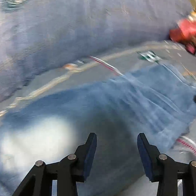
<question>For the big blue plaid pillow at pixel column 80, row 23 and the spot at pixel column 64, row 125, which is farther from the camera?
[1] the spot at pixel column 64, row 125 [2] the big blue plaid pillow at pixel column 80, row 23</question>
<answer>[2] the big blue plaid pillow at pixel column 80, row 23</answer>
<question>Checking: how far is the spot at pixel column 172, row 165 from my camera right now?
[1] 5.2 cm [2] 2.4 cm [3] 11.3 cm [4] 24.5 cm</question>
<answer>[1] 5.2 cm</answer>
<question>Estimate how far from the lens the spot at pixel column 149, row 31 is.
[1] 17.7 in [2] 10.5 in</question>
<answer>[1] 17.7 in</answer>
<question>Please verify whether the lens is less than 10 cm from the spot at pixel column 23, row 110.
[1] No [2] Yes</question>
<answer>[1] No</answer>
